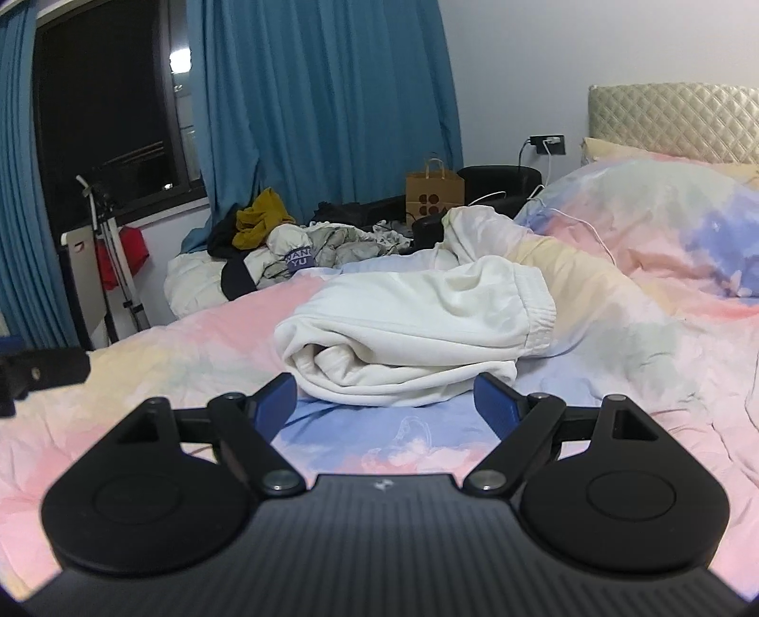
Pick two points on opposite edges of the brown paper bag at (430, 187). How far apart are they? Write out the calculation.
Physical size ≈ 28.1 cm
Edges: (406, 198), (459, 176)
Size in pixels = √((459 - 406)² + (198 - 176)²) = 57 px
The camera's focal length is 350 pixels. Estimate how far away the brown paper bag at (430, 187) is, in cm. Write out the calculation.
Distance from the camera = focal length · physical size / size in pixels = 350 · 28.1 / 57 = 172.5 cm
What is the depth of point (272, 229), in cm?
124.1
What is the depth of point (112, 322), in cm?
110.3
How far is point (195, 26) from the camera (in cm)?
110.1
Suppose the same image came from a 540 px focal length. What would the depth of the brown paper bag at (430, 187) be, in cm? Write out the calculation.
Distance from the camera = focal length · physical size / size in pixels = 540 · 28.1 / 57 = 266.2 cm
